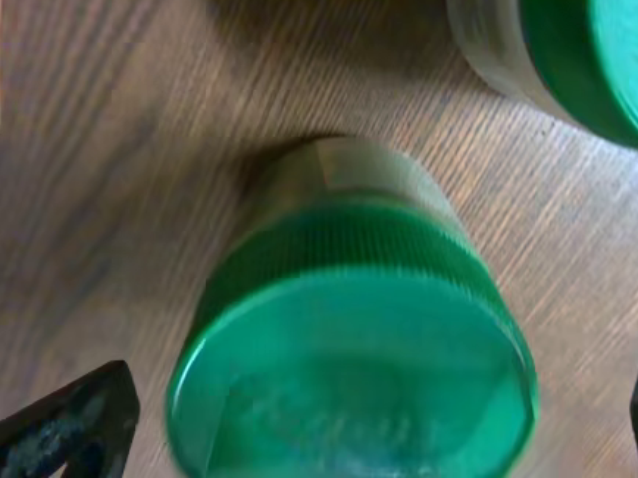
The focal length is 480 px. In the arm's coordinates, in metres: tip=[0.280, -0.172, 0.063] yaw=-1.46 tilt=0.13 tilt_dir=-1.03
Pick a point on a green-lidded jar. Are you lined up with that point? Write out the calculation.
Green-lidded jar: at (356, 368)
Going straight down, the gripper lands at: (388, 386)
Offset right in the image ~ -0.007 m
Offset up in the image ~ 0.014 m
Image right, in the arm's axes = (cos(yaw), sin(yaw)) = (cos(-1.46), sin(-1.46)) = (0.111, -0.994)
Image up, in the arm's axes = (-sin(yaw), cos(yaw)) = (0.994, 0.111)
Move = offset right * image right + offset up * image up = -0.007 * (0.111, -0.994) + 0.014 * (0.994, 0.111) = (0.013, 0.009) m
Goal = tip + move = (0.280, -0.172) + (0.013, 0.009) = (0.293, -0.163) m
Distance to move = sqrt(0.013**2 + 0.009**2) = 0.016 m
Lined up (within 0.02 m)? 0.016 < 0.02, so yes
